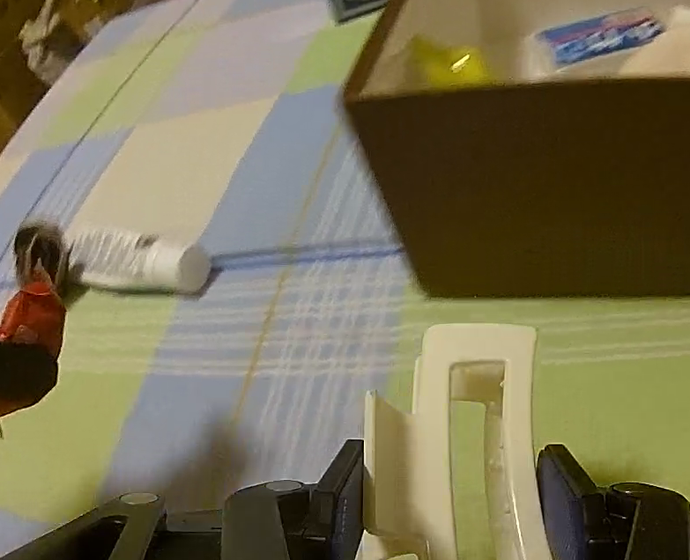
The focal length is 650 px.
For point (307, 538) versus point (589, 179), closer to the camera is point (307, 538).
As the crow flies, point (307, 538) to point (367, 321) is 23.3 cm.
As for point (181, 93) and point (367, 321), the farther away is point (181, 93).
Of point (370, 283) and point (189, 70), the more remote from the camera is point (189, 70).
